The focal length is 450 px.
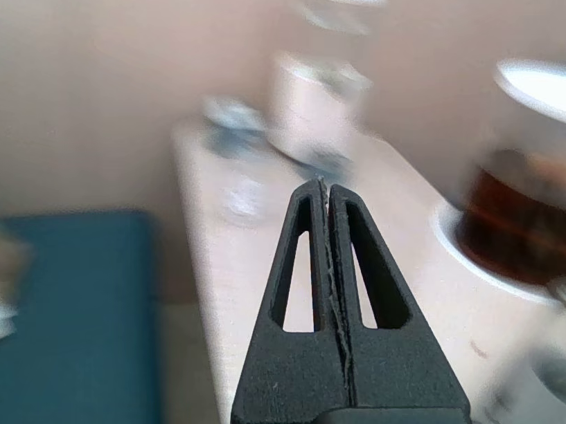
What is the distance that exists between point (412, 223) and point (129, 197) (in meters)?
0.900

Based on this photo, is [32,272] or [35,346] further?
[32,272]

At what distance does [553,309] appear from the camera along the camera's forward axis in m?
0.510

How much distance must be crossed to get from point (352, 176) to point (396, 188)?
0.121 meters

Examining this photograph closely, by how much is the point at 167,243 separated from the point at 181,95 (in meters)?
0.550

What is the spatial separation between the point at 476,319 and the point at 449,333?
4.5cm

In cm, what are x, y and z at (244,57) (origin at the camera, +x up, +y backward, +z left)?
(45.1, -131.8, 11.2)

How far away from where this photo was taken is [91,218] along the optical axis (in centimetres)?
136.5

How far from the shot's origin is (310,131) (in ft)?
3.832

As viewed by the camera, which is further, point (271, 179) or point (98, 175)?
point (98, 175)

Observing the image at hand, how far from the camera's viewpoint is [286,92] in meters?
1.171

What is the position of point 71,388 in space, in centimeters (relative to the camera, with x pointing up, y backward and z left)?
(-34.8, -88.1, 41.7)

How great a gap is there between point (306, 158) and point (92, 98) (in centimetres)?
62.3

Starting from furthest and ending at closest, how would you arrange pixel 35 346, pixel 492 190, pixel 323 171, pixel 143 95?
pixel 143 95, pixel 323 171, pixel 35 346, pixel 492 190

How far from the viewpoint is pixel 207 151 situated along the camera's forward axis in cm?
121.6

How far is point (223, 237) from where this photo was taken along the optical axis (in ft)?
2.953

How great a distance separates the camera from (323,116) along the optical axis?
114.2cm

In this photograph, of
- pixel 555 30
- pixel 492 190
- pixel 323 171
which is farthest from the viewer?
pixel 555 30

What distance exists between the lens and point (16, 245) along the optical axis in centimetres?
111.1

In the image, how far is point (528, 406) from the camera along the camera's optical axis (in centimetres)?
51.5

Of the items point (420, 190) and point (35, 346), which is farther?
point (420, 190)

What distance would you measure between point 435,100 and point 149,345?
121.7cm

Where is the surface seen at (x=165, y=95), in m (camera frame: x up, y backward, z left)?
(0.340, -1.308, 0.342)
